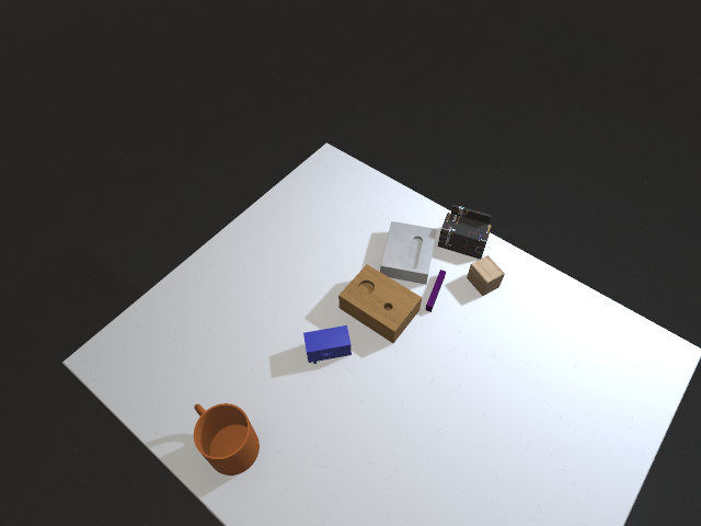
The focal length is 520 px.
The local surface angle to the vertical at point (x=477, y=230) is 90 degrees.
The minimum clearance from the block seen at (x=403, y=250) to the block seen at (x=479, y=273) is 78mm.
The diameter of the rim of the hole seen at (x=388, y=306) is 17mm.
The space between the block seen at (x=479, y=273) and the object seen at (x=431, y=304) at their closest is 44mm.
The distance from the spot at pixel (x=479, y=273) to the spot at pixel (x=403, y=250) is 159mm.
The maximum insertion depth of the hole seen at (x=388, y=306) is 17mm.
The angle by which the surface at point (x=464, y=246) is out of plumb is 0 degrees.
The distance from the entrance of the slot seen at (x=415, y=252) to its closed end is 8mm.
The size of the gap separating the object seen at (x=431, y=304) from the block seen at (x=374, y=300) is 11mm.
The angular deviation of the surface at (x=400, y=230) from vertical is 90 degrees.
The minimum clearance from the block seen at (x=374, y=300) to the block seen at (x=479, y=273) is 126mm.
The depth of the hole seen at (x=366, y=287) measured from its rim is 9mm.
